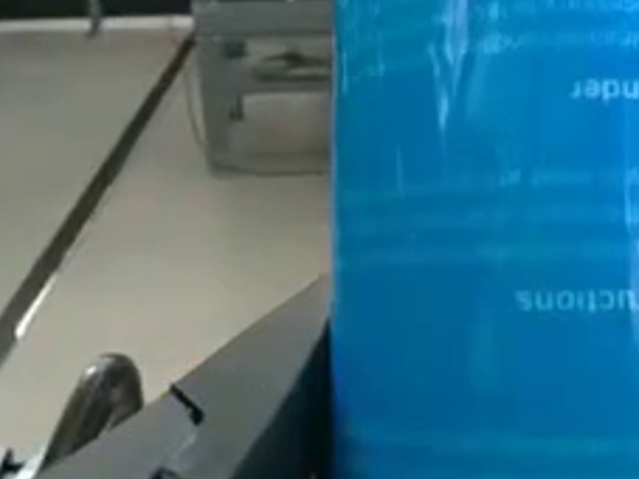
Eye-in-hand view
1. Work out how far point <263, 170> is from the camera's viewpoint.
Approx. 3.0 meters.
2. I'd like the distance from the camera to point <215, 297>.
Approx. 2.3 meters.
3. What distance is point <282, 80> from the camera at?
Approx. 3.2 meters.
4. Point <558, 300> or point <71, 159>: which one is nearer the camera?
Point <558, 300>.
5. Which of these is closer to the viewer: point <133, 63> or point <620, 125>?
Point <620, 125>.
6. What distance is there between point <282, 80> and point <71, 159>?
Approx. 0.7 meters.
